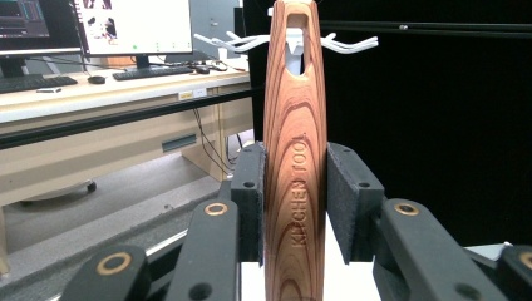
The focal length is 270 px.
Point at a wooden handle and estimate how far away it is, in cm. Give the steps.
Location: (294, 105)
Opposite edges: (267, 150), (325, 150)
Size in pixels = 325 - 267 = 58 px
True size ≈ 2.1 cm
Distance = focal length × true size / size in pixels = 270 × 2.1 / 58 = 9.8 cm
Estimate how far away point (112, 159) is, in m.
1.394
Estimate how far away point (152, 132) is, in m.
1.483
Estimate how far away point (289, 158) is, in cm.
9.8
